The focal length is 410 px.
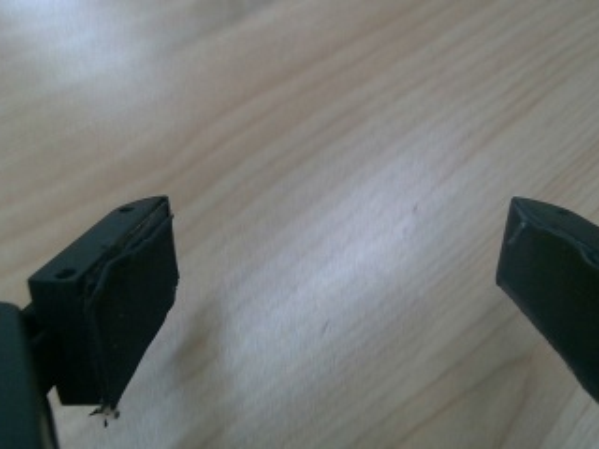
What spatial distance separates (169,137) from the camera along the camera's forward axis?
152 millimetres

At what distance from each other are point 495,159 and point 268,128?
0.278 ft

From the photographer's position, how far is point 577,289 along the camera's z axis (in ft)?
0.236

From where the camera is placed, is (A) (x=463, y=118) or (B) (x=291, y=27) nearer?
(A) (x=463, y=118)

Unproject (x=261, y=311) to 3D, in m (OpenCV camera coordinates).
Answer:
(-0.011, 0.026, 0.120)

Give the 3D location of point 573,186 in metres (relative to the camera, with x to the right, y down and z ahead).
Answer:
(0.098, -0.014, 0.141)

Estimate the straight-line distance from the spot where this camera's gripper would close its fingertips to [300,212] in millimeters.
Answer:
30

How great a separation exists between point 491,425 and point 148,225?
9.9 centimetres

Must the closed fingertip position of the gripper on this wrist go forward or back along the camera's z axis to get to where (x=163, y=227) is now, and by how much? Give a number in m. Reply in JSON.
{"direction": "back", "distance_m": 0.022}

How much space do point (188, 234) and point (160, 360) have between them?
0.129ft

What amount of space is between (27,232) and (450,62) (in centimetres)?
17.3

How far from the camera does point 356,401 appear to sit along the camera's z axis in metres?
0.108

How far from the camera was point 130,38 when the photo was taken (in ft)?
0.590

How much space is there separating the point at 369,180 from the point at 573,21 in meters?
0.138

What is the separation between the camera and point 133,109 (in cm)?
15.9

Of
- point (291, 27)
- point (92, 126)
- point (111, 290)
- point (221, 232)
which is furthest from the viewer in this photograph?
point (291, 27)

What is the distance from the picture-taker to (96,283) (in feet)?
0.216

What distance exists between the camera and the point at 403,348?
0.115 metres

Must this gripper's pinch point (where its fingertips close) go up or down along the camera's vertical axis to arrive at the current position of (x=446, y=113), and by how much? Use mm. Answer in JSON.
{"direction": "up", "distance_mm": 39}

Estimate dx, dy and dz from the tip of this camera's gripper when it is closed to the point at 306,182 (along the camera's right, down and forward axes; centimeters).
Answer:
(-0.6, -1.0, 3.5)

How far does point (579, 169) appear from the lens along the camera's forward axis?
0.475ft

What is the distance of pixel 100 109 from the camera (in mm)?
159

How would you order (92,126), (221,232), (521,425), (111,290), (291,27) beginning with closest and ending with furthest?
(111,290), (521,425), (221,232), (92,126), (291,27)

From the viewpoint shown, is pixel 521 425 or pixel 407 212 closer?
pixel 521 425

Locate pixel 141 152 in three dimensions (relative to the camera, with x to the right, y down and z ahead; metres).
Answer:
(-0.057, -0.026, 0.149)

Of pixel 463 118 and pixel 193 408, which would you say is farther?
pixel 463 118

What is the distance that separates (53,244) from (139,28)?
10.7 cm
